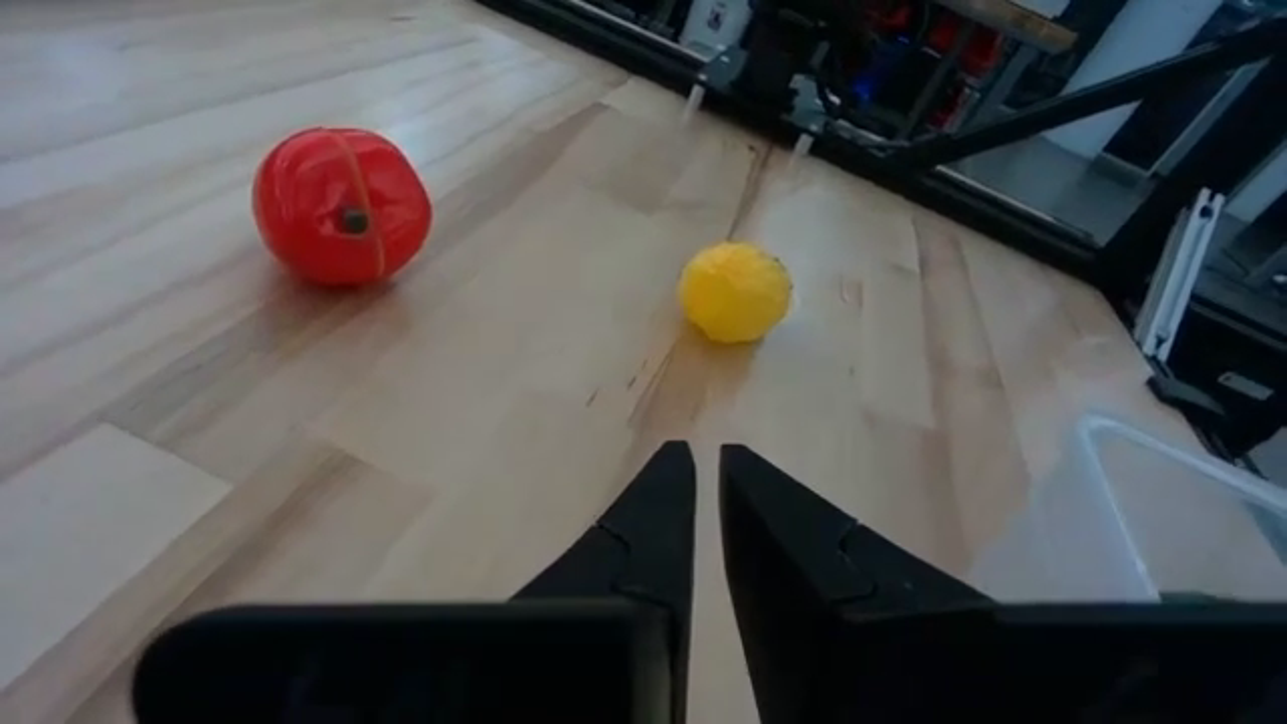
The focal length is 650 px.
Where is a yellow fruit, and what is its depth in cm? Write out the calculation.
Pixel: (734, 282)
Edges: (698, 255), (771, 327)
Apparent size = sqrt((771 - 698)**2 + (327 - 255)**2) = 103 px
Actual size ~ 4.6 cm
Depth = focal length * actual size / apparent size = 650 * 4.6 / 103 = 29.0 cm
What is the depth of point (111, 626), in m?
0.143
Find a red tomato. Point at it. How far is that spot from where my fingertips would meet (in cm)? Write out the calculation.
Where the fingertips would meet: pixel (708, 482), depth ~ 11.0 cm
Red tomato: pixel (342, 200), depth ~ 22.2 cm
Forward = object depth - fingertip depth = 22.2 - 11.0 = 11.2 cm
Right of the fingertips ~ -11.5 cm
Down from the fingertips ~ -7.7 cm
Straight-line distance = sqrt(forward**2 + right**2 + down**2) = sqrt(11.2**2 + (-11.5)**2 + (-7.7)**2) = 17.8 cm
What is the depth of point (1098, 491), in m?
0.165
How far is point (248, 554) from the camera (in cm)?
16.5
